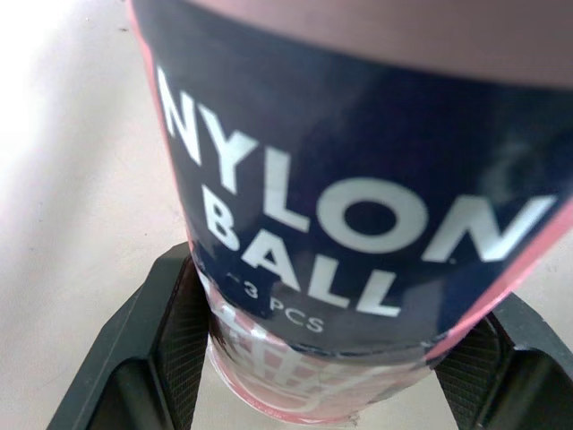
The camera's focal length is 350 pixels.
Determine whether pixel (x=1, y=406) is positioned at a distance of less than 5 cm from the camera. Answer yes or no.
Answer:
No
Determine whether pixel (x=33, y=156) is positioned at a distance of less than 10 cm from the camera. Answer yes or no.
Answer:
No
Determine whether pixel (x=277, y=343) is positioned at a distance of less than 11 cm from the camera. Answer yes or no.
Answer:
Yes
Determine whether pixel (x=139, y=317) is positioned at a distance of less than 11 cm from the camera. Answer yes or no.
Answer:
Yes
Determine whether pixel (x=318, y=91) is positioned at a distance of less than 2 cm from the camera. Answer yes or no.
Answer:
No
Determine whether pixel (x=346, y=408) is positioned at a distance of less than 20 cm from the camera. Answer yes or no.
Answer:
Yes
